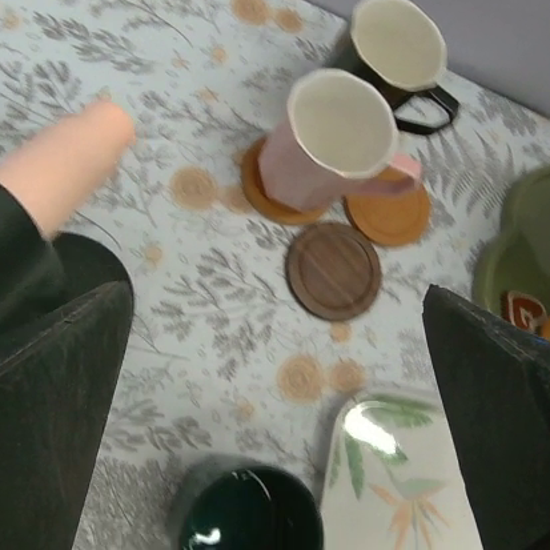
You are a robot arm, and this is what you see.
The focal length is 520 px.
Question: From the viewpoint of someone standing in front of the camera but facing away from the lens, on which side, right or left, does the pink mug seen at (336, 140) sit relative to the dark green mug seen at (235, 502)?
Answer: right

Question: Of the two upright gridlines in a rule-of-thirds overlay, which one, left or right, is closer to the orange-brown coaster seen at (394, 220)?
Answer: right

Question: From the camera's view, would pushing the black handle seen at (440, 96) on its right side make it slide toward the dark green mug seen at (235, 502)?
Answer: yes

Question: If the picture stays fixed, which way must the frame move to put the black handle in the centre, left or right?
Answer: right

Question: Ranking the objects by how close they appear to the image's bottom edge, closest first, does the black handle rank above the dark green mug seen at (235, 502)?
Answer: no

